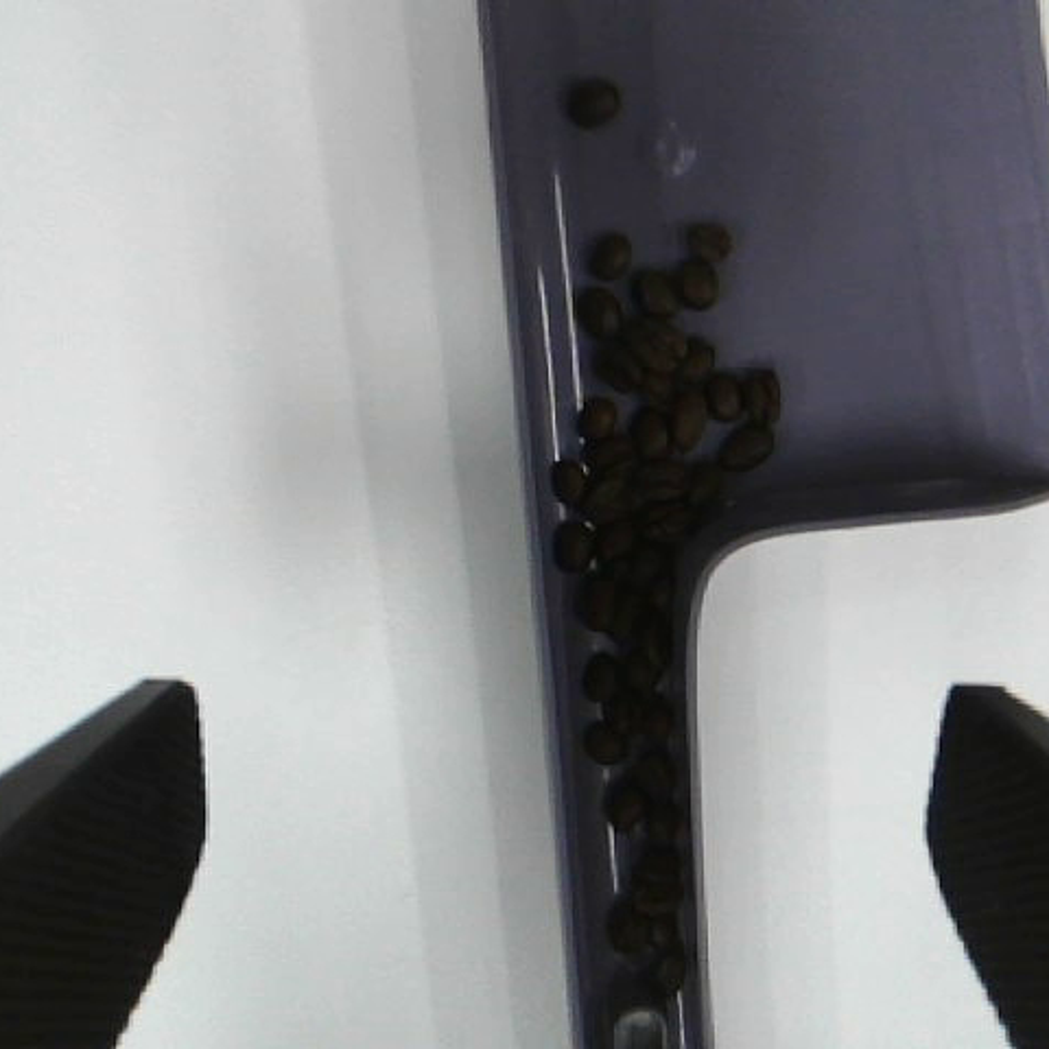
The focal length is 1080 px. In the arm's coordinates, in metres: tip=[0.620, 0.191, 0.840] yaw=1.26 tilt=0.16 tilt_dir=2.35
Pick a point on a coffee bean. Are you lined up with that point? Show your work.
Coffee bean: pixel (645, 468)
Spot straight below the gripper: (524, 490)
Offset right in the picture: about 0.026 m
Offset up in the picture: about 0.006 m
Picture right, in the arm's axes = (cos(yaw), sin(yaw)) = (cos(1.26), sin(1.26)) = (0.306, 0.952)
Picture up, in the arm's axes = (-sin(yaw), cos(yaw)) = (-0.952, 0.306)
Move = offset right * picture right + offset up * picture up = 0.026 * (0.306, 0.952) + 0.006 * (-0.952, 0.306) = (0.002, 0.027) m
Target = tip + move = (0.620, 0.191) + (0.002, 0.027) = (0.622, 0.218) m
Distance to move = sqrt(0.002^2 + 0.027^2) = 0.027 m
Lined up (within 0.02 m)? 0.027 >= 0.02, so no
